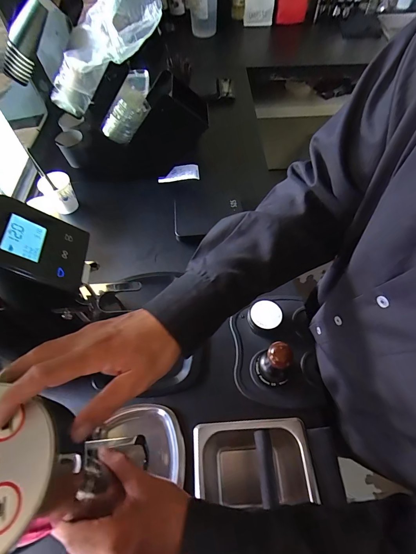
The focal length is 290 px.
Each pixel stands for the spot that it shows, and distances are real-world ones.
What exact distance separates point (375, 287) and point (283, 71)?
4.045 feet

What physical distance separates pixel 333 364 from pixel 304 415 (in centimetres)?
11.0

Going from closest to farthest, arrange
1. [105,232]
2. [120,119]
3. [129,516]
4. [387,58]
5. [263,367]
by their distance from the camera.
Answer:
[387,58]
[129,516]
[263,367]
[120,119]
[105,232]

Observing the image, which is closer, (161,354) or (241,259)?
(161,354)

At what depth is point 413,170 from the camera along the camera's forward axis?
241 millimetres

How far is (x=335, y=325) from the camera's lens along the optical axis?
388 mm

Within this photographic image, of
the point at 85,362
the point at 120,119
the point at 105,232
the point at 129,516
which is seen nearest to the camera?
the point at 85,362

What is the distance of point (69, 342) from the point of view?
25.9cm

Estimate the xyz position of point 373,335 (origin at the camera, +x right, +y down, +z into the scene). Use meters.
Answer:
(0.173, 0.061, 0.305)

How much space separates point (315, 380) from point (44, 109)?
1.04 m

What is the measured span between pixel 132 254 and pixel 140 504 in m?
0.47

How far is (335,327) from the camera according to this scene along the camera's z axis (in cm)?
39.1

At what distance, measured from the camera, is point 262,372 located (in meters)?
0.50

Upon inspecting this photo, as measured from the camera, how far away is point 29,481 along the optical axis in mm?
205

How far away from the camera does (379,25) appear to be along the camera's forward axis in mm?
1331

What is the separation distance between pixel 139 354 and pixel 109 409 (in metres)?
0.05

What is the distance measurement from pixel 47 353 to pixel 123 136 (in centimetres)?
56.3

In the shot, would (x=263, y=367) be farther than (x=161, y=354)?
Yes

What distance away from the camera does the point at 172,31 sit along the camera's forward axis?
1.21 metres

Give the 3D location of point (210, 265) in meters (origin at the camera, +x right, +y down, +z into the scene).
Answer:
(0.002, -0.012, 0.315)

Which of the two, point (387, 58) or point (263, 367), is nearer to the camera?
point (387, 58)

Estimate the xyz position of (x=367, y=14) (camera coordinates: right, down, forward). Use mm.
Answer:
(749, -1237, 1381)

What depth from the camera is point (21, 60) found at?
0.52m
